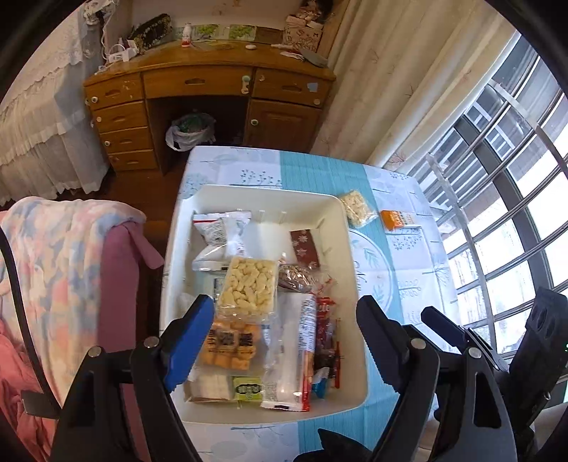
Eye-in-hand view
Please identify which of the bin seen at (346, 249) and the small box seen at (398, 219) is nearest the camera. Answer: bin
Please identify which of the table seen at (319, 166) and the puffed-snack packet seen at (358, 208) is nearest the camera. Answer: puffed-snack packet
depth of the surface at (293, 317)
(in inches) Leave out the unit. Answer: 10.8
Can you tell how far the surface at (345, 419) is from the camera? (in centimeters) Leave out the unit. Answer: 26.1
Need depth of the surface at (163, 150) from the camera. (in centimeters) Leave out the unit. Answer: 106.1
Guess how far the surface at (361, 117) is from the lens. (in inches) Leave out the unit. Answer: 22.5
